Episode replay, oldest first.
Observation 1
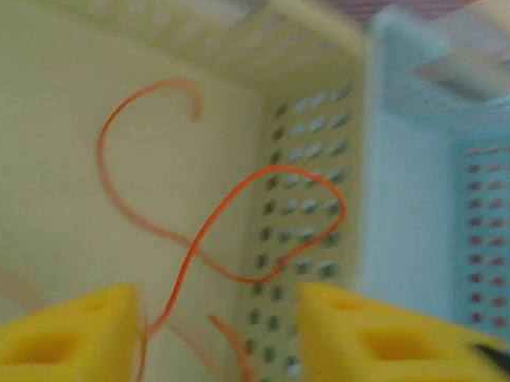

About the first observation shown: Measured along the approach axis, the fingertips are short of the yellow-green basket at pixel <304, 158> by 13.1 cm.
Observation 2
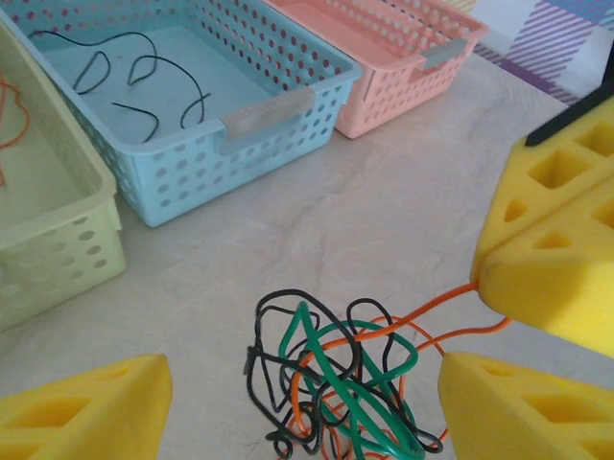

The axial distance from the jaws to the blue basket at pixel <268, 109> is 19.6 cm.
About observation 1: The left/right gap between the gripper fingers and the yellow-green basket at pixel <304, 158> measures 4.9 cm to the right.
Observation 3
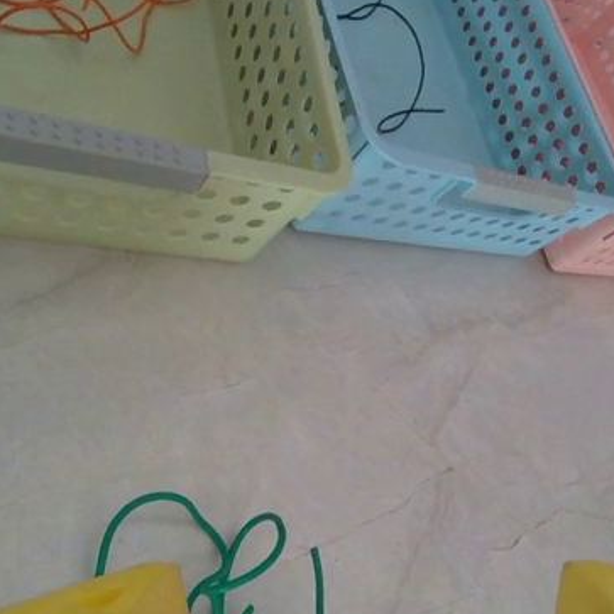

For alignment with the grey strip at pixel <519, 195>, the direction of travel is right.
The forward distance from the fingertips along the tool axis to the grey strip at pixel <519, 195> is 27.1 cm.
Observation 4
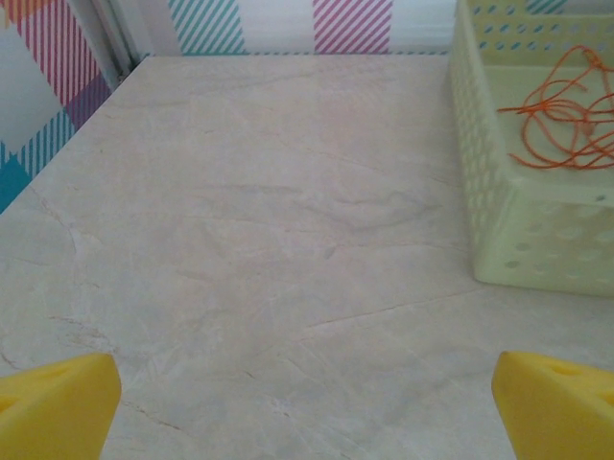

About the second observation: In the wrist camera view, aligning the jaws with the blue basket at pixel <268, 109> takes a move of 2.3 cm to the left and 3.5 cm up.
